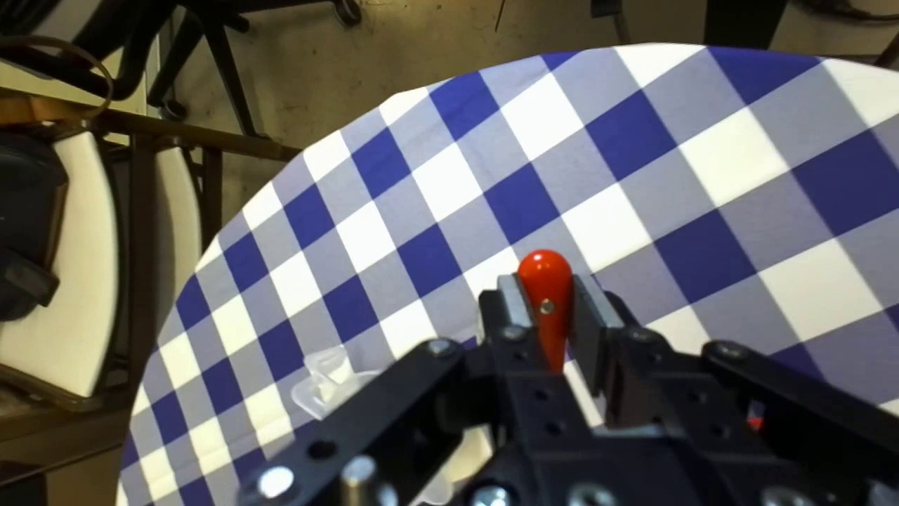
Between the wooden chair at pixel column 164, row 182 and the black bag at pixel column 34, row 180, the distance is 0.20 m.
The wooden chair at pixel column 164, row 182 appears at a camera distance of 0.99 m.
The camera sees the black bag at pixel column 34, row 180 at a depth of 0.84 m.
